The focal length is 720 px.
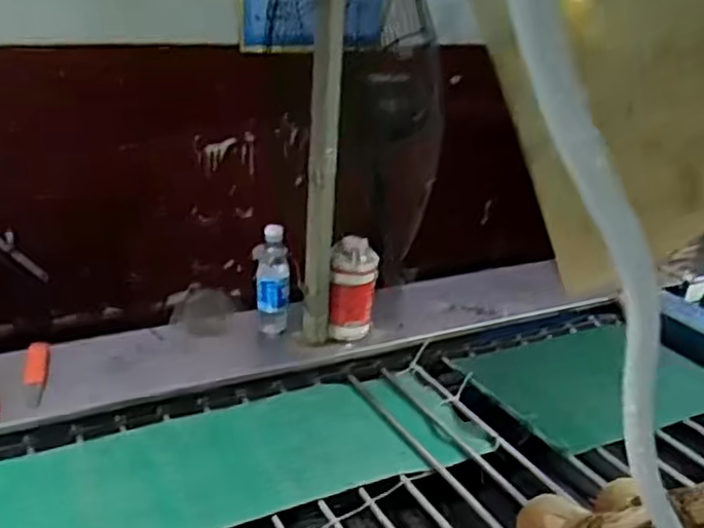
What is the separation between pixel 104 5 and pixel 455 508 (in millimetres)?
1851

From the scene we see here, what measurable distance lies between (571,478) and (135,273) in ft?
6.110

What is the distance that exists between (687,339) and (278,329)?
0.860 metres

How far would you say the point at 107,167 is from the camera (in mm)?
2466

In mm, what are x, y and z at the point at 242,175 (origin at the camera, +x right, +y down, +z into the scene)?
(-390, -294, 2644)

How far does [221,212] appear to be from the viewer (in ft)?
8.786

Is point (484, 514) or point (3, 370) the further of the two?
point (3, 370)

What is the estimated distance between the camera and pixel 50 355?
4.040 feet

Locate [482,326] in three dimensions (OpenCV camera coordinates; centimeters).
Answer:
(27.6, 13.9, 153.4)

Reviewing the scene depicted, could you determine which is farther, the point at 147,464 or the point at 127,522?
the point at 147,464

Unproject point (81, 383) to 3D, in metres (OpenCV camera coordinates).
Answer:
(-0.458, 0.206, 1.203)

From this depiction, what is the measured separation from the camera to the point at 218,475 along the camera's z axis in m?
1.025

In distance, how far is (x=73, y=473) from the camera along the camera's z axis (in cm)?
100.4

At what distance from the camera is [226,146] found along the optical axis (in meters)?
2.597

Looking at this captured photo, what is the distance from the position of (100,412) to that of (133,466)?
6.43 inches

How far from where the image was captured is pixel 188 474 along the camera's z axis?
3.368 feet

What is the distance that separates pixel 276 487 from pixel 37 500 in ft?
1.074

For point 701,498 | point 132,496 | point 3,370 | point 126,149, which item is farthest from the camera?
point 126,149

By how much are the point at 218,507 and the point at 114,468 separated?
0.178m

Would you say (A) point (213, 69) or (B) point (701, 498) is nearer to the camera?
(B) point (701, 498)

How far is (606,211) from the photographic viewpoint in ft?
0.587

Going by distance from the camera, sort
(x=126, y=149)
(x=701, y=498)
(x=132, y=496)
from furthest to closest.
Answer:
1. (x=126, y=149)
2. (x=132, y=496)
3. (x=701, y=498)

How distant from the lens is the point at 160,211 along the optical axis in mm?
2578
